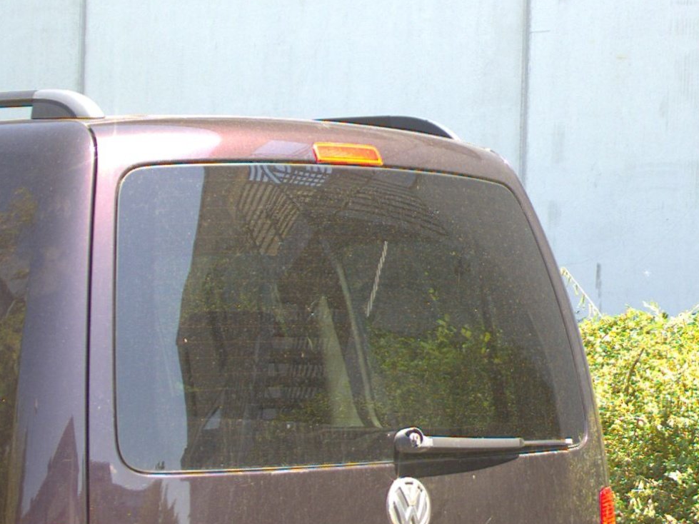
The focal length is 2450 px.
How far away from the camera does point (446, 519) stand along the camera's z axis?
4.65m

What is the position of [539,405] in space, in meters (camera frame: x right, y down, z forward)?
(0.39, 0.29, 5.01)

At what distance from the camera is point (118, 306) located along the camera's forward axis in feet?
14.2

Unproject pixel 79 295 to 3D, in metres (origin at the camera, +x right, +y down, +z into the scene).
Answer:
(-0.48, 0.06, 4.36)

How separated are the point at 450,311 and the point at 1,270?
34.7 inches

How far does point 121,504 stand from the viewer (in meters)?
4.28

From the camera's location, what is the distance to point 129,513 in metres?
4.39

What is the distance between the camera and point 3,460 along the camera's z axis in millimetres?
4323

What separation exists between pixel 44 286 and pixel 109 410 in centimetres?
25

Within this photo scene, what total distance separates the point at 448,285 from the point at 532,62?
509cm

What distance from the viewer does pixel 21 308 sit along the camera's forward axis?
4.42m

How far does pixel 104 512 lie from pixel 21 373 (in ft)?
0.96

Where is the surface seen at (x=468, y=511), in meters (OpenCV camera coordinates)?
(0.23, 0.48, 4.75)

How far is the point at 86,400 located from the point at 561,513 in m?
1.07

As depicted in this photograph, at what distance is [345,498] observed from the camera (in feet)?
15.0

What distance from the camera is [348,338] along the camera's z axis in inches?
216

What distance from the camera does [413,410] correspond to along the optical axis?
4.73m
